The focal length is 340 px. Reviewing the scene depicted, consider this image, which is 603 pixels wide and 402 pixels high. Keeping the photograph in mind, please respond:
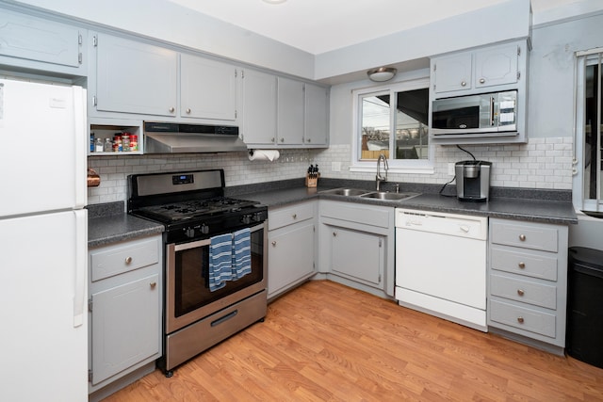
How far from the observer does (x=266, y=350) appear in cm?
237

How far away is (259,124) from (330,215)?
1.13 meters

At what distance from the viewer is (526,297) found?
237cm

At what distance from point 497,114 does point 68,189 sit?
2.88 m

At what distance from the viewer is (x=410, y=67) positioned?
11.0 ft

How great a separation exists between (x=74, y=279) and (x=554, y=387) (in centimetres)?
266

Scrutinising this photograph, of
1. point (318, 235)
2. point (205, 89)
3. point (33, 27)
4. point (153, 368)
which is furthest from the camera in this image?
point (318, 235)

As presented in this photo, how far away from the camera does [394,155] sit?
149 inches

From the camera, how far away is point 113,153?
7.16ft

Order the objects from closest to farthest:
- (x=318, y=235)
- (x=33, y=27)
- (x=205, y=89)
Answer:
(x=33, y=27), (x=205, y=89), (x=318, y=235)

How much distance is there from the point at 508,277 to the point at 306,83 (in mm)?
2701

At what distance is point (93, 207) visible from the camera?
7.60ft

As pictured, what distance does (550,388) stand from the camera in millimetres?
1976

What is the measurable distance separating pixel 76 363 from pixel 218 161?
198 cm

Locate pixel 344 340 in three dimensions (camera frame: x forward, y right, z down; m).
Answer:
(2.49, 0.32, 1.03)

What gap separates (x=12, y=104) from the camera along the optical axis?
1.33 m

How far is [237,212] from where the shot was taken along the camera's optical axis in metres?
2.47

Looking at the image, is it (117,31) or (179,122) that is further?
(179,122)

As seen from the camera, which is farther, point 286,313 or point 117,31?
point 286,313

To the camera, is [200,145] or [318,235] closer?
[200,145]

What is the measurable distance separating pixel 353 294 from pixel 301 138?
5.68ft

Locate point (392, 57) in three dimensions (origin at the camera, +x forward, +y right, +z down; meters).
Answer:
(3.19, 0.86, -1.35)

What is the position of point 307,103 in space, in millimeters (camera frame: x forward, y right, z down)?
(3789, 69, -1098)
